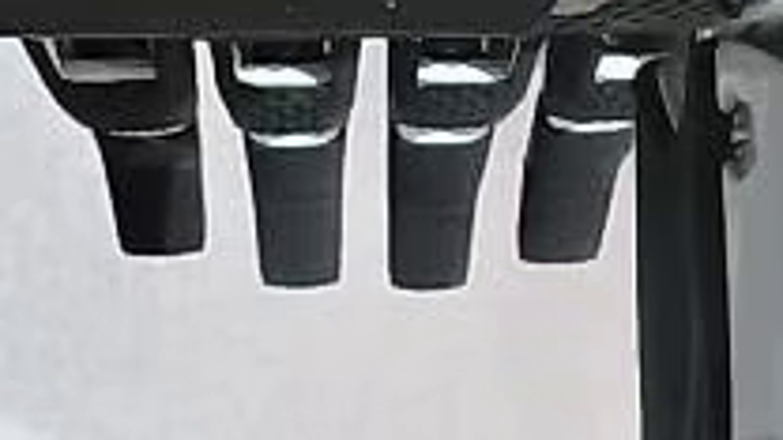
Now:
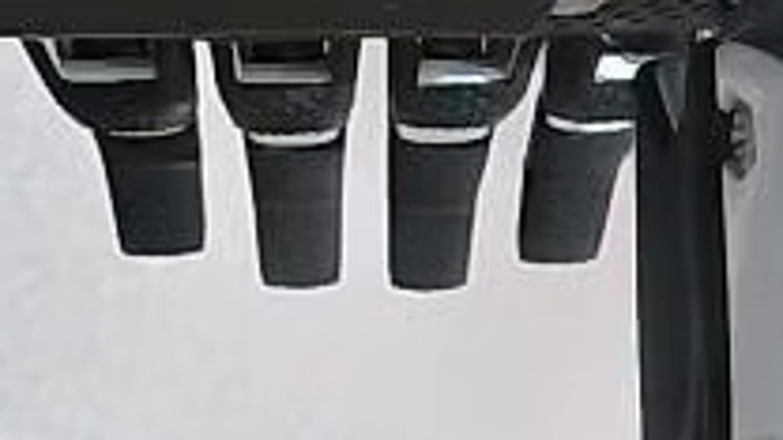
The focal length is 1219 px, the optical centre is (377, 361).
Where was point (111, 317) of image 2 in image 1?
[170, 323]
